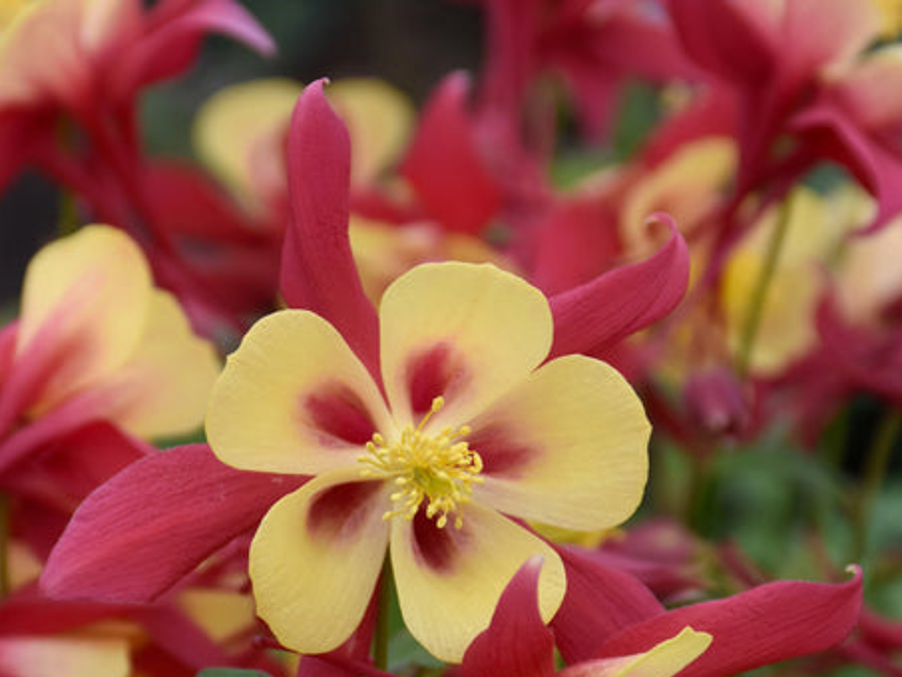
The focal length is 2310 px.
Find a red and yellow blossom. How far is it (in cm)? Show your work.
Pixel: (423, 454)
Endpoints: (263, 518), (630, 391)
Size in pixels = sqrt((630 - 263)**2 + (518 - 391)**2) = 388 px
True size ~ 4.8 cm
Depth = focal length * true size / size in pixels = 2310 * 4.8 / 388 = 28.6 cm
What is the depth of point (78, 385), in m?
0.336
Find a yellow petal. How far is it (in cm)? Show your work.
Pixel: (84, 307)
Endpoints: (52, 405), (110, 227)
Size in pixels = sqrt((110 - 52)**2 + (405 - 227)**2) = 187 px
True size ~ 2.7 cm
Depth = focal length * true size / size in pixels = 2310 * 2.7 / 187 = 33.4 cm
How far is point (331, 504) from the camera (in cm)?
29.2
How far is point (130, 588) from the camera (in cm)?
28.1
